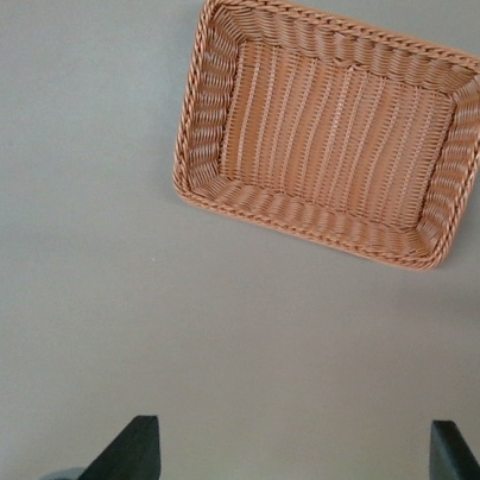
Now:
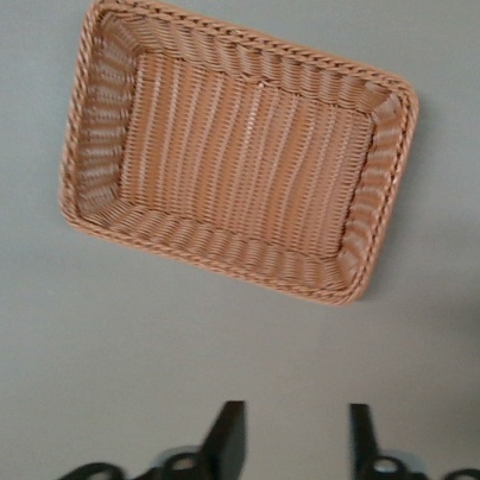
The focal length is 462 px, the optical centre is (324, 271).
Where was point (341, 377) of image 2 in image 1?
[416, 338]
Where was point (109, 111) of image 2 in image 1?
[215, 95]
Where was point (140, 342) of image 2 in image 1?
[234, 305]
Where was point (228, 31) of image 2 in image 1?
[329, 20]
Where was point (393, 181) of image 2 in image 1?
[476, 156]
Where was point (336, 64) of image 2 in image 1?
[427, 49]
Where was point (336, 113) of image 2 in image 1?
[420, 94]
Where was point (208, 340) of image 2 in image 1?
[295, 304]
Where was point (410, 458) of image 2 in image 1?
[477, 414]
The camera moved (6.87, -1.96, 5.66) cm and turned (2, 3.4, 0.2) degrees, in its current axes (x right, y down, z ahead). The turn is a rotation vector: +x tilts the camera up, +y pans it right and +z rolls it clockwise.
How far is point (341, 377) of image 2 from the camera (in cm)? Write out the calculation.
Same point in image 1: (416, 338)
Lens distortion: small
Without the rotation = (416, 338) rotated by (-2, -3.4, -0.2) degrees = (388, 354)
Shift in x = 388 − 341 = 47 px
Pixels from centre = 388 − 324 = 64 px
Depth = (focal length × move right − pixels from centre × move ahead) ÷ shift = (462 × 6.87 − 64 × 5.66) ÷ 47 = (3173.94 − 362.24) ÷ 47 = 2811.7 ÷ 47 = 59.8 cm
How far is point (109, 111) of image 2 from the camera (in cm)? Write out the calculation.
Same point in image 1: (215, 95)
Lens distortion: small
Without the rotation = (215, 95) rotated by (-2, -3.4, -0.2) degrees = (187, 111)
Shift in x = 187 − 109 = 78 px
Pixels from centre = 187 − 324 = -137 px
Depth = (focal length × move right − pixels from centre × move ahead) ÷ shift = (462 × 6.87 − (-137) × 5.66) ÷ 78 = (3173.94 − (-775.42)) ÷ 78 = 3949.36 ÷ 78 = 50.6 cm
